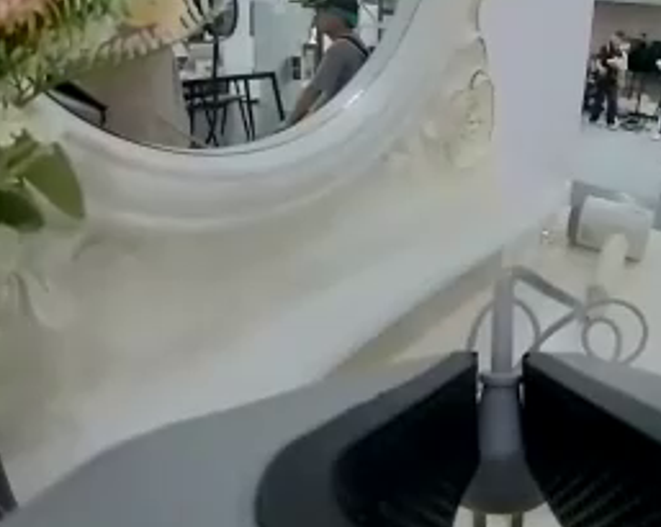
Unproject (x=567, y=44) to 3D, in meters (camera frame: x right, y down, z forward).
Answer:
(0.481, -0.468, 0.631)

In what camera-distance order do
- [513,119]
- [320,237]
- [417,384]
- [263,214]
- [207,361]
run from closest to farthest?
[417,384], [207,361], [263,214], [320,237], [513,119]

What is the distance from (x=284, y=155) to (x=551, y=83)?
0.612 m

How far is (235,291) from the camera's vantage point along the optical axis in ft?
1.140

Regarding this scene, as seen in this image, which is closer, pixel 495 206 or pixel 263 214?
pixel 263 214

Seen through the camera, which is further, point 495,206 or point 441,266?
point 495,206

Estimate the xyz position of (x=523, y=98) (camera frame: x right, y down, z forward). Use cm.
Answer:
(31.4, -27.8, 55.9)

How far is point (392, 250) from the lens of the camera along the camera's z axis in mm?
381

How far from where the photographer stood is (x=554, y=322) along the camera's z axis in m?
0.366

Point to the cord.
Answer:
[502,322]

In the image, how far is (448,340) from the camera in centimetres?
38.5

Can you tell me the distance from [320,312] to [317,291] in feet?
0.092

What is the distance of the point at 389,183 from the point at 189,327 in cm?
23.7

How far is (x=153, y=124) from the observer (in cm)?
30.1

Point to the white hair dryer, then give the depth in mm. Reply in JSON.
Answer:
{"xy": [605, 222], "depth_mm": 436}

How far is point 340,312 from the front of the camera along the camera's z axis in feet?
1.015

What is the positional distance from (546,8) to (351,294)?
62.6 centimetres

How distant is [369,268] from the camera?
1.169 ft

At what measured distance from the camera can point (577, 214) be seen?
18.25 inches
